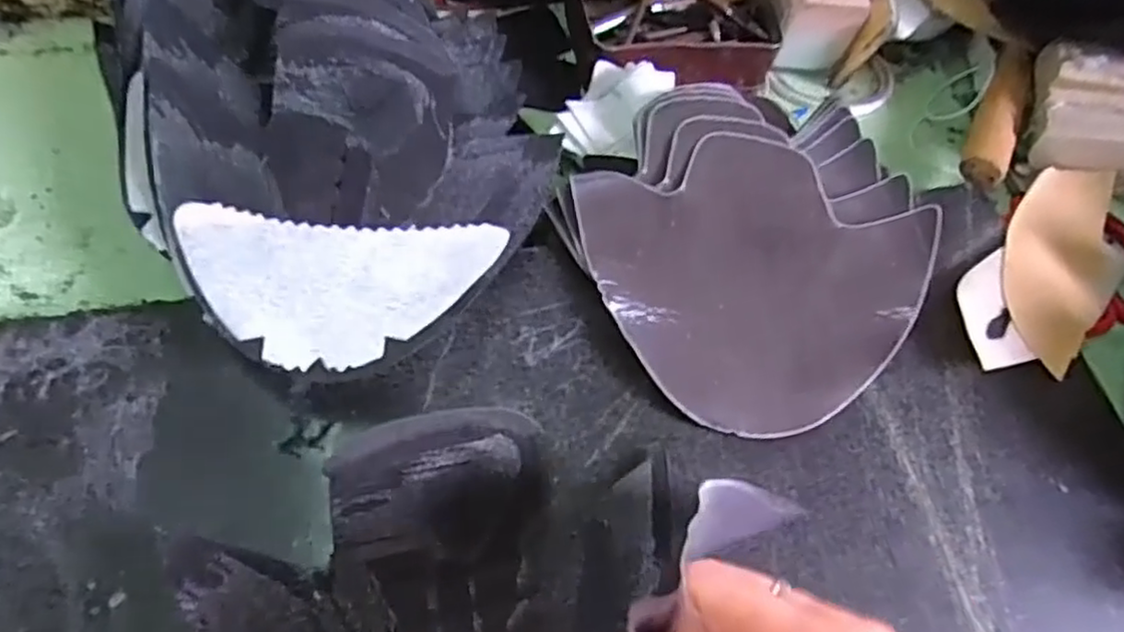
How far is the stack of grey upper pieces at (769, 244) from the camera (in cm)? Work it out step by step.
Edges: (635, 120), (878, 378)
Real span ≈ 19.0 cm
Span in the image = √((878 − 635)² + (378 − 120)²) = 354 px
Focal length ≈ 680 px
Depth = focal length × real span / span in the image = 680 × 19.0 / 354 = 36.5 cm
